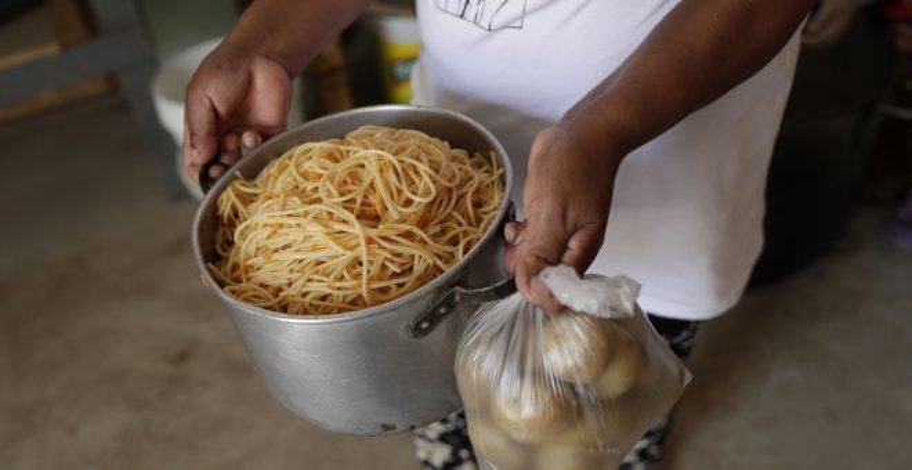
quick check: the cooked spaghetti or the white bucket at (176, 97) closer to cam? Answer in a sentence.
Of the white bucket at (176, 97) and the cooked spaghetti, the one nearer the lens is the cooked spaghetti.
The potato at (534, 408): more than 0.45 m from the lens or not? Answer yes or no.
Yes.
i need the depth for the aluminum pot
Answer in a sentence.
By my estimate, the aluminum pot is 0.95 m from the camera.
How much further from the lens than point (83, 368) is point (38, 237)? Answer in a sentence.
Along the depth axis, point (38, 237) lies beyond point (83, 368) by 0.36 m.
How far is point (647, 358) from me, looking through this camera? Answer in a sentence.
From the lens, point (647, 358) is about 0.95 m away.
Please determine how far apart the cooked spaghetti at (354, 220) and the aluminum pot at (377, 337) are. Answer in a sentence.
The 3D distance between the cooked spaghetti at (354, 220) and the aluminum pot at (377, 337) comes to 0.14 m.
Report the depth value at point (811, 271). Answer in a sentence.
The estimated depth of point (811, 271) from the camera is 2.03 m.
